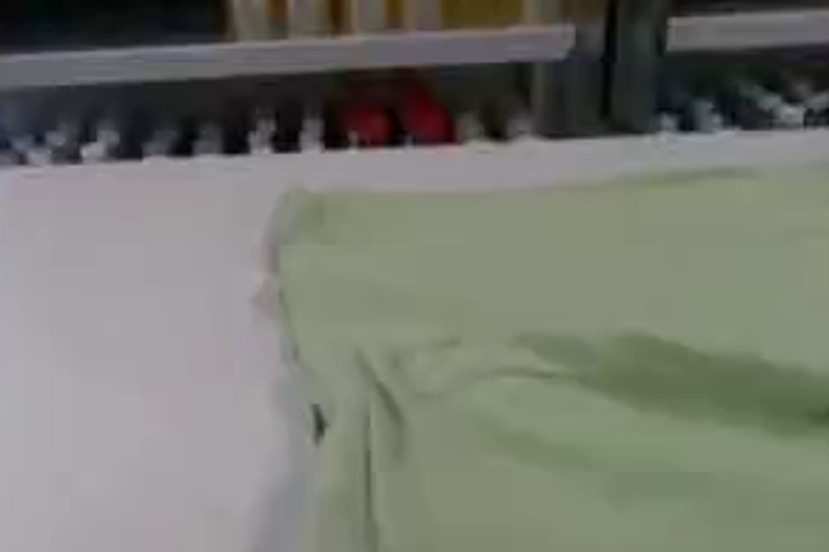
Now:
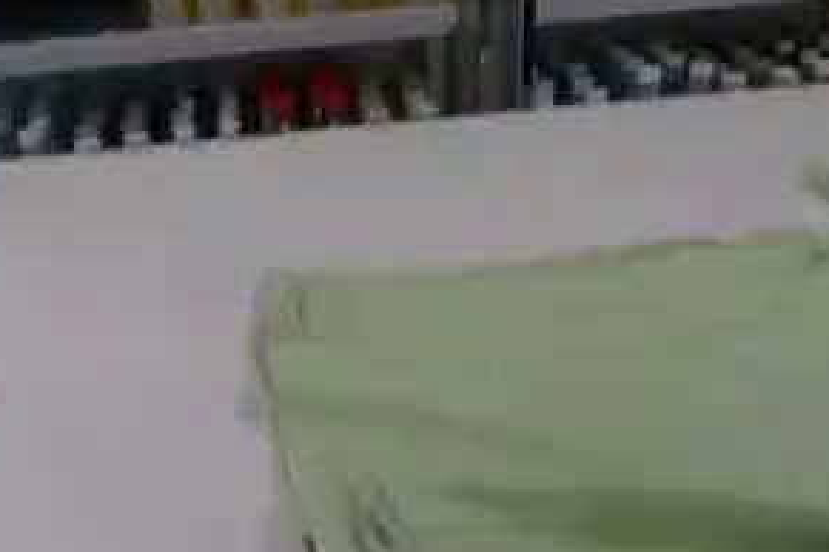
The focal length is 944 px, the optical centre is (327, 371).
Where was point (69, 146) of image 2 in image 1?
[135, 157]
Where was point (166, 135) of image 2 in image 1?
[241, 151]
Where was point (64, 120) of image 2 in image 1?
[132, 137]
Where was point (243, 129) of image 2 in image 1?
[326, 148]
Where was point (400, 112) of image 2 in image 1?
[502, 144]
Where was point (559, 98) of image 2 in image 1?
[680, 129]
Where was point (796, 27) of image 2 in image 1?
out of view
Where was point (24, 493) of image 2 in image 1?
out of view
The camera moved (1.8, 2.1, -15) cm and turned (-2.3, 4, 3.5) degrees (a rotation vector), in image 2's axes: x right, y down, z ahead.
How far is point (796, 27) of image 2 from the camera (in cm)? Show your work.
Same point in image 1: out of view, so can't triangulate
Depth by eye ≈ 158.9 cm
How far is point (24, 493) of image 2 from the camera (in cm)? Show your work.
Same point in image 1: out of view, so can't triangulate
Depth by eye ≈ 36.1 cm
